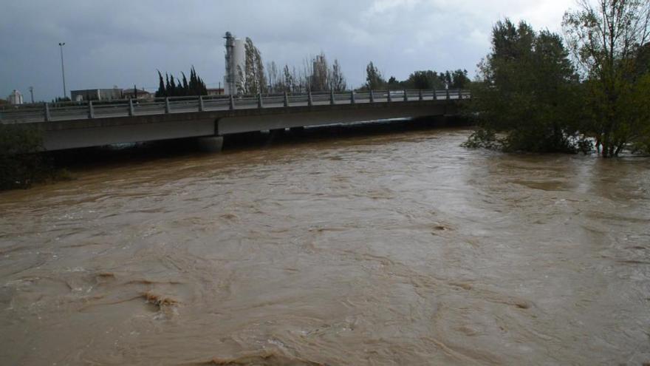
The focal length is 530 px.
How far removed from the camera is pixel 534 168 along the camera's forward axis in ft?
70.4

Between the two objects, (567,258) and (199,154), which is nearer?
(567,258)

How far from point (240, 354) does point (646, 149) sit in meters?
22.8

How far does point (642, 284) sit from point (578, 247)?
2101 mm

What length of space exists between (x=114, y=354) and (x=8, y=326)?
2014 mm

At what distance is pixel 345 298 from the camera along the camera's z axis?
7.85 m

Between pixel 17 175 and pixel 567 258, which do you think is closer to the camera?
pixel 567 258

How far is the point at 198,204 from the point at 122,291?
768 centimetres

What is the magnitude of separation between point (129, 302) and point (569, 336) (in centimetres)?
613

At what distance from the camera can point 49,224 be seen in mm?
14000

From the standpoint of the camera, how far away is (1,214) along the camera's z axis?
636 inches

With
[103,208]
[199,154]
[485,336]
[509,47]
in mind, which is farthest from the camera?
[509,47]

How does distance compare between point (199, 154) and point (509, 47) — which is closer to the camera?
point (199, 154)

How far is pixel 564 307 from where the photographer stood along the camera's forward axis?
23.8 ft

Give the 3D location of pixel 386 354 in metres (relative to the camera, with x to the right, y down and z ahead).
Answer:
(0.71, 1.98, 6.12)

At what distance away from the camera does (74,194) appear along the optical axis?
19.6 metres

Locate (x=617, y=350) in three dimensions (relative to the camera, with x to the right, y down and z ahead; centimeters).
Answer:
(333, 190, 601)

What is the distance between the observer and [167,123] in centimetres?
3047

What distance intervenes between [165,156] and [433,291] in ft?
89.2

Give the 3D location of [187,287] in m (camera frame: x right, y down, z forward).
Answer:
(-2.22, 1.70, 8.55)

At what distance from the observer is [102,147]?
115 ft

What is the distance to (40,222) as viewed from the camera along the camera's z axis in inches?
566

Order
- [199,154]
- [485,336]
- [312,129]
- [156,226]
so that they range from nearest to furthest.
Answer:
[485,336]
[156,226]
[199,154]
[312,129]
